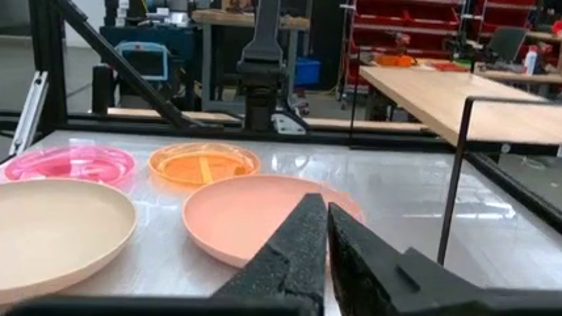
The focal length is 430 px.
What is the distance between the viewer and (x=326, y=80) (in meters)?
3.946

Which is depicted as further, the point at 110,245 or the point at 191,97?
the point at 191,97

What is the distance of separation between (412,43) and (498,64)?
0.732 meters

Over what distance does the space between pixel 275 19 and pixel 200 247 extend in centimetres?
47.2

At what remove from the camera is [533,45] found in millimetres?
3395

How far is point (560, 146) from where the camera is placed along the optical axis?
1.121ft

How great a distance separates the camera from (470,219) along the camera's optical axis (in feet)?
1.738

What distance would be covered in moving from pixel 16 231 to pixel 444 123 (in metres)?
0.414

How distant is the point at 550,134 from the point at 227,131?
0.501 meters

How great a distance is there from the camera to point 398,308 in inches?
2.29

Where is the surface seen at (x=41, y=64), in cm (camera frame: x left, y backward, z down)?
(39.0, -68.0, -15.2)

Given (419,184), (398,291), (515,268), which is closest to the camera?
(398,291)

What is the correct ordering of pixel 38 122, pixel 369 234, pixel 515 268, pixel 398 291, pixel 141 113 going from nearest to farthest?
pixel 398 291 → pixel 369 234 → pixel 515 268 → pixel 38 122 → pixel 141 113

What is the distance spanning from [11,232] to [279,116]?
49.4 cm

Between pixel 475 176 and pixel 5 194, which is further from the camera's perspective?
pixel 475 176

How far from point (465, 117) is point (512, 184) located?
34.7 centimetres

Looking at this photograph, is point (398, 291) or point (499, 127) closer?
point (398, 291)

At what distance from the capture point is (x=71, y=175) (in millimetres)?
553

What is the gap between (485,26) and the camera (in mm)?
3871

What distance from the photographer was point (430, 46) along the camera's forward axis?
12.238 feet

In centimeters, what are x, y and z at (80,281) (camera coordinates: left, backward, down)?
(17.0, -36.3, 10.4)

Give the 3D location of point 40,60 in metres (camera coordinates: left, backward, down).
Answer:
(0.391, -0.678, -0.158)

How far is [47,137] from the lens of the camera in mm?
690
